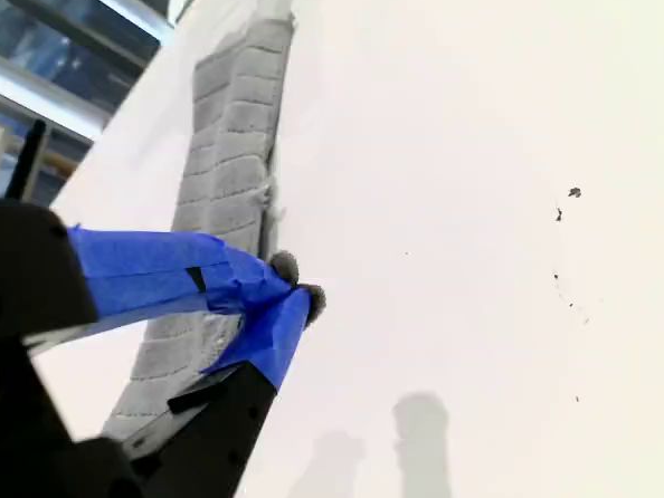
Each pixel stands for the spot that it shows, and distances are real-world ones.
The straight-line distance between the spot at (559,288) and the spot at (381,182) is 0.10 meters.
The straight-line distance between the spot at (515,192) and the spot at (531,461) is 0.09 meters.
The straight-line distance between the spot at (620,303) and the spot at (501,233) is 0.04 meters.
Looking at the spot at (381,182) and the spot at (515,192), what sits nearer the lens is the spot at (515,192).
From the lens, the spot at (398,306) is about 0.19 meters away.
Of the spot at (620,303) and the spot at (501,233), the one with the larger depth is the spot at (501,233).
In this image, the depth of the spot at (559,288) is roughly 0.15 meters.
